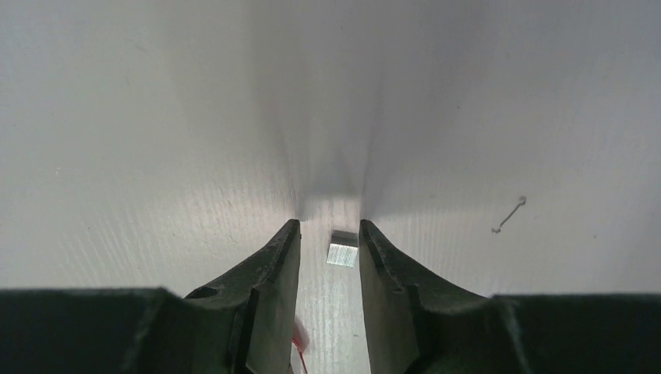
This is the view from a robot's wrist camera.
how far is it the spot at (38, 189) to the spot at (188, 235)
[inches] 2.8 in
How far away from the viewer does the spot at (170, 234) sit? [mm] 161 mm
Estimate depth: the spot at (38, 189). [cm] 15.3 cm
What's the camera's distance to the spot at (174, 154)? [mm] 142 mm
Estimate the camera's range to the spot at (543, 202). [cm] 14.4 cm
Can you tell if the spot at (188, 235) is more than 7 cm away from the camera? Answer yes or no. yes
